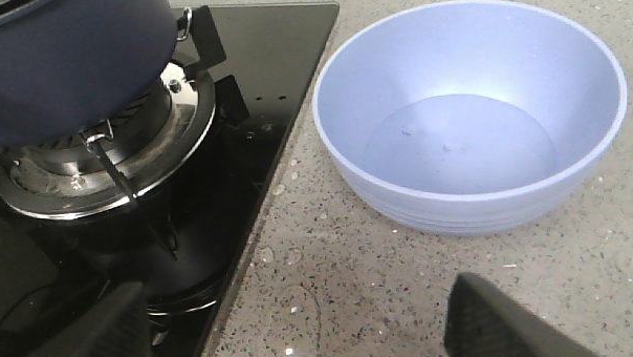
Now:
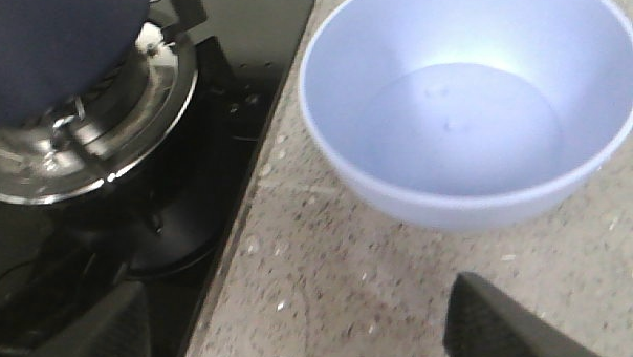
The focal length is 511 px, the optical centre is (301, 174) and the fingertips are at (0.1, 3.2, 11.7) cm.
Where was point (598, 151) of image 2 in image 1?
[589, 150]
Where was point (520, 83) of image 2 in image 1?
[515, 111]
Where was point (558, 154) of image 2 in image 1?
[552, 169]
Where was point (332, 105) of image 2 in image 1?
[343, 127]
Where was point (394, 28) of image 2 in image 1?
[398, 61]
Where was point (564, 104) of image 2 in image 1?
[556, 126]
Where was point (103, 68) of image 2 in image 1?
[133, 92]
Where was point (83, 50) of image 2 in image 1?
[117, 75]
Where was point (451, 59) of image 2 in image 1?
[450, 91]
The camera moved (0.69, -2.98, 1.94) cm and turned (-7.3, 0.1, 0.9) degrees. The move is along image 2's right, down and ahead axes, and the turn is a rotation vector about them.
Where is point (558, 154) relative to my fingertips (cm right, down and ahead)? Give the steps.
In image 1: (552, 169)
Lens distortion: small
With the camera's turn undone = (552, 169) rotated by (7.3, -0.1, -0.9) degrees = (553, 99)
Parallax in y = 99 - 154 = -55 px
Pixels from centre = 99 - 174 = -75 px
Depth = (focal length * move down - pixels from centre * move ahead) / parallax = (511 * (-2.98) - (-75) * 1.94) / (-55) = (-1522.78 - (-145.5)) / (-55) = -1377.28 / (-55) = 25.0 cm
Right of the camera = (x - centre x) * depth / focal length = (558 - 301) * 25.0 / 511 = 12.6 cm
Down from the camera = (y - centre y) * depth / focal length = (154 - 174) * 25.0 / 511 = -1.0 cm
From the fingertips = (right, down, depth) - fingertips = (12.6, -1.0, 25.0) - (0.1, 3.2, 11.7) = (12.5, -4.2, 13.3) cm
Between the fingers? no
